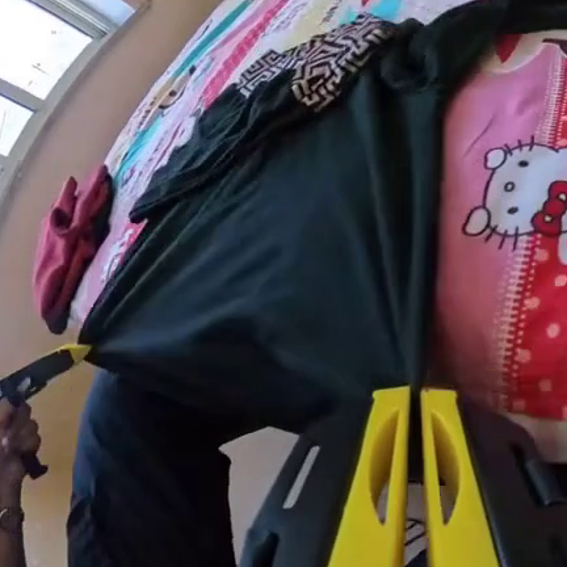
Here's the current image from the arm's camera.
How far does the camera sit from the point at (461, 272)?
approximately 20.2 cm
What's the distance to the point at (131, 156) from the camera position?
approximately 95.5 cm
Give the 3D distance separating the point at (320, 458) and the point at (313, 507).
approximately 1.5 cm
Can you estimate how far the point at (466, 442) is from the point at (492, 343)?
approximately 11.8 cm
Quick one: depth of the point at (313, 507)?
approximately 6.9 cm
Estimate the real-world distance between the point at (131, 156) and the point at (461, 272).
approximately 96.6 cm
